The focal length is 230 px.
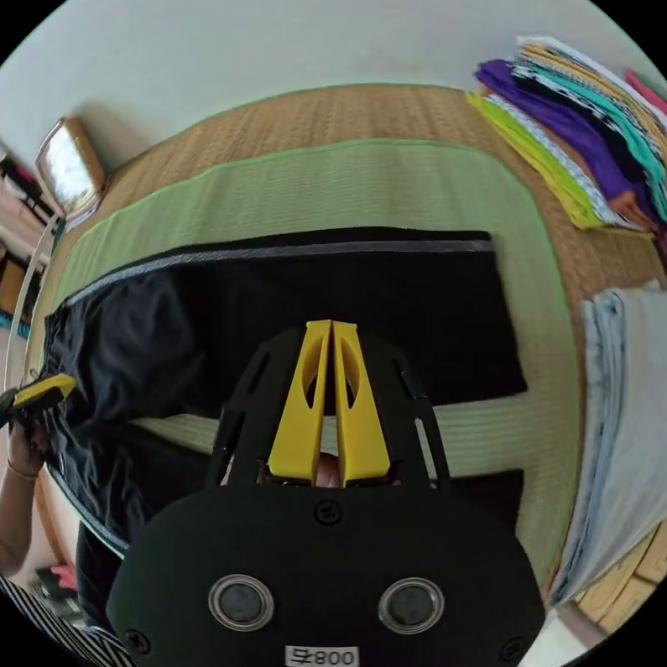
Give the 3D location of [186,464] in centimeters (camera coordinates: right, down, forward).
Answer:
(-15.7, 14.1, 20.0)

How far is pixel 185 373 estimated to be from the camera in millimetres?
230

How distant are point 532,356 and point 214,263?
36.9 centimetres

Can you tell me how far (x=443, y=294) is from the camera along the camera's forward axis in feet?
0.69

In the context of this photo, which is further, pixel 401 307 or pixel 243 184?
pixel 243 184

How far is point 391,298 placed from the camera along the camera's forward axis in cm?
21.8

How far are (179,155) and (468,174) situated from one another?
0.57 m

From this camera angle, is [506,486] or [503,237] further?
[503,237]

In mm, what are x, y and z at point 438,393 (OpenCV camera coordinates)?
(92, 52, 190)

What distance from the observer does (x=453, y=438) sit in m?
0.18

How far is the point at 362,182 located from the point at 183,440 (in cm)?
37.1

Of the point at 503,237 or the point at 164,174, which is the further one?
the point at 164,174

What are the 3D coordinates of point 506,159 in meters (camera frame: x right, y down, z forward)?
(0.270, -0.268, 0.245)

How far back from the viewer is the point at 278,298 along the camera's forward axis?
23.6cm

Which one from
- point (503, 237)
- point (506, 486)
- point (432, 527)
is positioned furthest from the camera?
point (503, 237)

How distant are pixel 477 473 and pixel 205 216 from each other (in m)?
0.45

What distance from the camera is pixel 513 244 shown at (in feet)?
0.70

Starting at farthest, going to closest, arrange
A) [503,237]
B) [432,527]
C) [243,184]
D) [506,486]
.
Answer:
[243,184], [503,237], [506,486], [432,527]

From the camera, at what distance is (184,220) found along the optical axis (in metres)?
0.30

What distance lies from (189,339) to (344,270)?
189 millimetres

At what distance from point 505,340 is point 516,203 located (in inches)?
7.62

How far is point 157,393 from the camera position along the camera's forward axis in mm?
228

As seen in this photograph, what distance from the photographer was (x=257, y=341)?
0.23 metres
